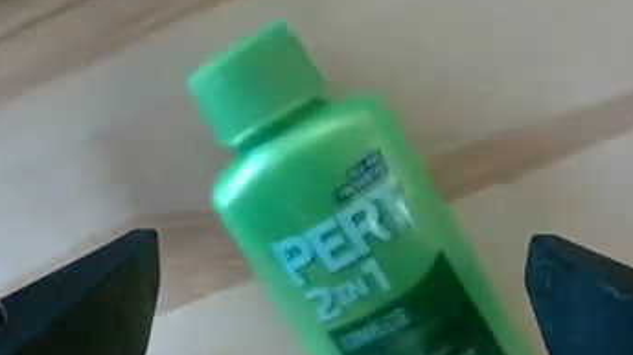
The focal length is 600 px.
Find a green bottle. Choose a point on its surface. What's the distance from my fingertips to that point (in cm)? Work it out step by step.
Where the fingertips would meet: pixel (346, 270), depth ≈ 11.0 cm
Green bottle: pixel (330, 206), depth ≈ 10.1 cm
Forward = object depth - fingertip depth = 10.1 - 11.0 = -0.9 cm
Right of the fingertips ≈ -0.3 cm
Down from the fingertips ≈ -1.2 cm
Straight-line distance = √(forward² + right² + down²) = √((-0.9)² + (-0.3)² + (-1.2)²) = 1.5 cm
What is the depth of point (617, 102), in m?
0.121
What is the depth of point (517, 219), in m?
0.126
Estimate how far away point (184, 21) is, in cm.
12.2
